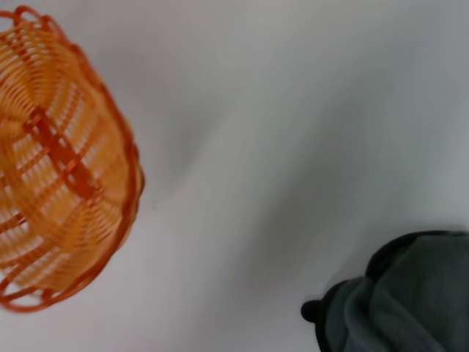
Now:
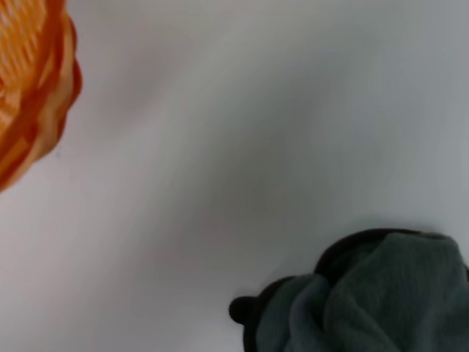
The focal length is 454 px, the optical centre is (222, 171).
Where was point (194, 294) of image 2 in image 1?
[272, 303]
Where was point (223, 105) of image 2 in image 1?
[271, 151]
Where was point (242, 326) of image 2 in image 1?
[313, 324]
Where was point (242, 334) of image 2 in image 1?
[315, 330]
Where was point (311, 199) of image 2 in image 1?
[353, 215]
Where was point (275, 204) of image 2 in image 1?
[325, 224]
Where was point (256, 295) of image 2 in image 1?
[321, 299]
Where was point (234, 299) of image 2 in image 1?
[304, 303]
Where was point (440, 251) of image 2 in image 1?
[461, 246]
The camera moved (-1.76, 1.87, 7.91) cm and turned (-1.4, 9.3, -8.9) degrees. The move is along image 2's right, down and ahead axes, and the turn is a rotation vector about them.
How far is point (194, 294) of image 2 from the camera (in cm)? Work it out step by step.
Same point in image 1: (272, 303)
Lens distortion: small
Corrected for the turn = (272, 303) rotated by (1.4, -9.3, 8.9) degrees = (178, 291)
Disparity in x = 178 − 194 = -16 px
Pixels from centre = 178 − 222 = -44 px
Depth = (focal length × move right − pixels from centre × move ahead) / disparity = (454 × (-1.76) − (-44) × 7.91) / (-16) = (-799.04 − (-348.04)) / (-16) = -451 / (-16) = 28.2 cm
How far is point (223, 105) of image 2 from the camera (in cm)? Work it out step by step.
Same point in image 1: (271, 151)
Lens distortion: small
Corrected for the turn = (271, 151) rotated by (1.4, -9.3, 8.9) degrees = (201, 142)
Disparity in y = 142 − 105 = 37 px
Pixels from centre = 142 − 171 = -29 px
Depth = (focal length × move down − pixels from centre × move ahead) / disparity = (454 × 1.87 − (-29) × 7.91) / 37 = (848.98 − (-229.39)) / 37 = 1078.37 / 37 = 29.1 cm
